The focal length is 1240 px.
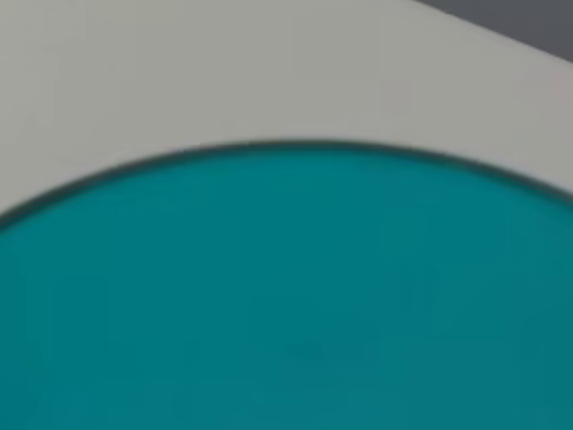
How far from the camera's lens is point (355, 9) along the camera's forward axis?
0.296 metres

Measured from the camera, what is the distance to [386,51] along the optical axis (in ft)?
0.951

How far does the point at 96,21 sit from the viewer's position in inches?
11.04

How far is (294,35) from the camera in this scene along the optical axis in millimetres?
288

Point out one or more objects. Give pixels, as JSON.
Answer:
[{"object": "cup", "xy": [292, 363]}]

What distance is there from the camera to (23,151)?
10.08 inches

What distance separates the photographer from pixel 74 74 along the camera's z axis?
0.888 ft

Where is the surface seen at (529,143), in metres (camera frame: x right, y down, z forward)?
(0.055, -0.016, 0.282)

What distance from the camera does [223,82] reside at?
0.906ft

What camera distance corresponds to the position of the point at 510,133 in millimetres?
282
